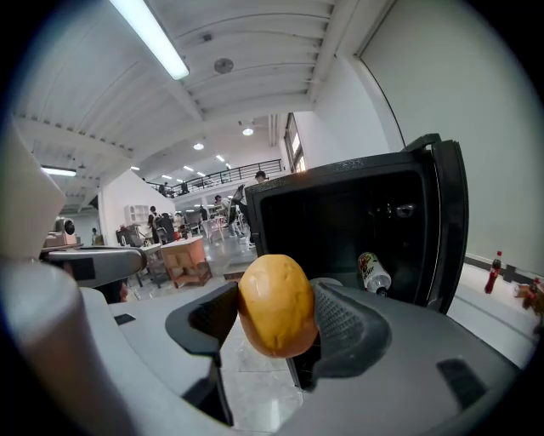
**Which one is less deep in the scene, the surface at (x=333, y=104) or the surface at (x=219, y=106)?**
the surface at (x=333, y=104)

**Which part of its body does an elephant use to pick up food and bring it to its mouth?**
Its trunk

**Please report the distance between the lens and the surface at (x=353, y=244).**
0.51m

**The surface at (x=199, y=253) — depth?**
2.05m

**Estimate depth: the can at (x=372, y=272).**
0.33m

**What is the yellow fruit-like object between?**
The two black gripper fingers

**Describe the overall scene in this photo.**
A gripper with black fingers is at work in a large, bright indoor space with white walls and ceiling lights. Near it is an open black box-like compartment, and off to the right a bottle with dark contents stands on a white surface. People and furniture are visible in the background, with a railed upper level behind them.

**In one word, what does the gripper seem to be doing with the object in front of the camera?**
Holding

